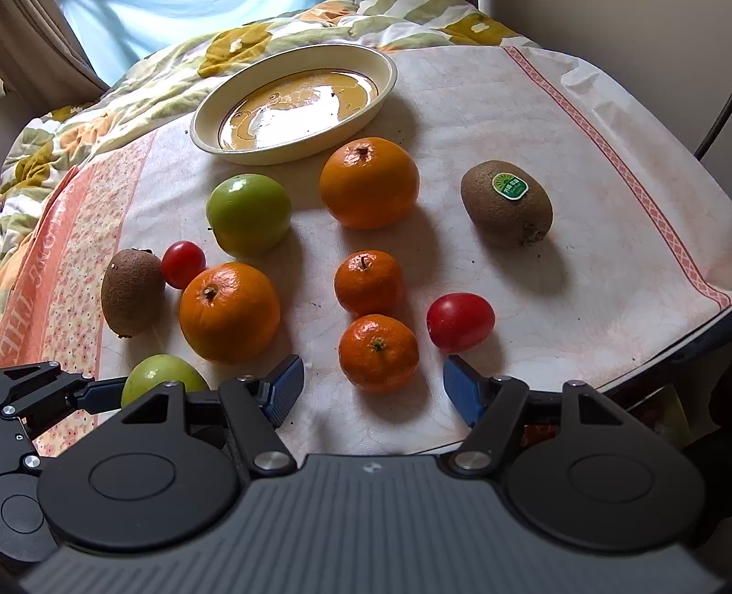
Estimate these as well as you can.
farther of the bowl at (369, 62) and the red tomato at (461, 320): The bowl.
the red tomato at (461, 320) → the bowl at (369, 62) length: 28.4 centimeters.
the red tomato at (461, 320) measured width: 3.5 centimeters.
